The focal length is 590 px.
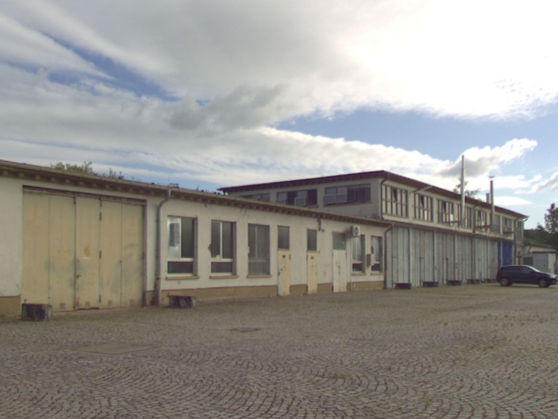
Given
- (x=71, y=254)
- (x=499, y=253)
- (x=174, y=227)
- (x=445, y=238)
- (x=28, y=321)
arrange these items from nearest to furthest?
1. (x=28, y=321)
2. (x=71, y=254)
3. (x=174, y=227)
4. (x=445, y=238)
5. (x=499, y=253)

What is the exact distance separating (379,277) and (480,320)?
2015cm

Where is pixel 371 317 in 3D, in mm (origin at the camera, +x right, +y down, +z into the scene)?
(2816, 3187, 18053)

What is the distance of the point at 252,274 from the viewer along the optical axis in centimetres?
2597

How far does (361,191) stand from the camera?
3862 centimetres

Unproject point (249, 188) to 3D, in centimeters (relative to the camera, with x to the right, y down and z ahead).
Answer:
(-216, -145, 4325)

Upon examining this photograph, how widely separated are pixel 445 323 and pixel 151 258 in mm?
10382

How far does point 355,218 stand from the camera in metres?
33.0

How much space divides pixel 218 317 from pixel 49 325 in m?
4.62

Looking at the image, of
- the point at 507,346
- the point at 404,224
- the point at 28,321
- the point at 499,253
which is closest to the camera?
the point at 507,346

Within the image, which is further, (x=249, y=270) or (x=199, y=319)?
(x=249, y=270)

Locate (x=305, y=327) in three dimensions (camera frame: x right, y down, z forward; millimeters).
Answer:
(666, 2860, 14672)

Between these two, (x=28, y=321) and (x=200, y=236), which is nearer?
(x=28, y=321)

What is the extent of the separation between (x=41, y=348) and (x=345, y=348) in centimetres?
530

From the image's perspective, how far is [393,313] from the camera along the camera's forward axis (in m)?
20.0

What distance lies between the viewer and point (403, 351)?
9.87 metres

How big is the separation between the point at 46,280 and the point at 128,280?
3228mm

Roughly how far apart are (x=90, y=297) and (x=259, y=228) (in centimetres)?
966

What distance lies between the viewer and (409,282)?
41.9 meters

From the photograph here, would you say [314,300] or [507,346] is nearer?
[507,346]

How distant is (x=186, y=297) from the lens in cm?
1973

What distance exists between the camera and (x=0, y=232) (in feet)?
53.2

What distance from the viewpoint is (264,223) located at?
2679 centimetres
